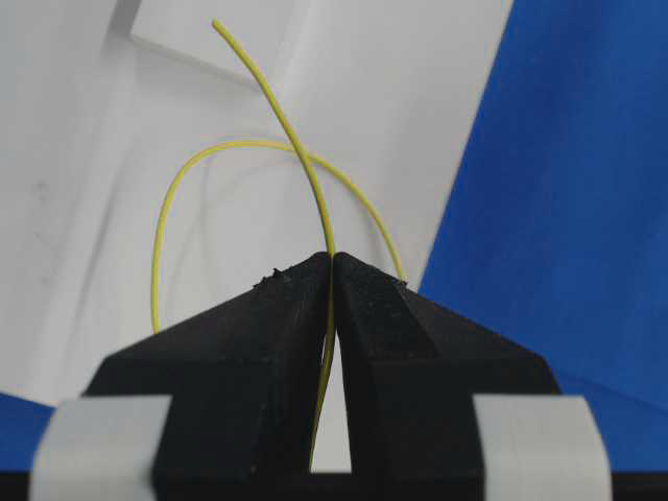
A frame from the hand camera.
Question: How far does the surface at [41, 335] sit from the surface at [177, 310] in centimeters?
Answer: 5.4

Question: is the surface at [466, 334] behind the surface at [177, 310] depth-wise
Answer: no

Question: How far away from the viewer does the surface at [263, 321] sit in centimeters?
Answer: 9.4

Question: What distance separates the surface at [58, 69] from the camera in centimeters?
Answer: 26.3

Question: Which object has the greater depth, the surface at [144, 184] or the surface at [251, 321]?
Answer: surface at [144, 184]

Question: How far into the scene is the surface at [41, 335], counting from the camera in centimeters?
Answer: 26.4

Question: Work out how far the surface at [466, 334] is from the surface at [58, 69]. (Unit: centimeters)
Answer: 22.8

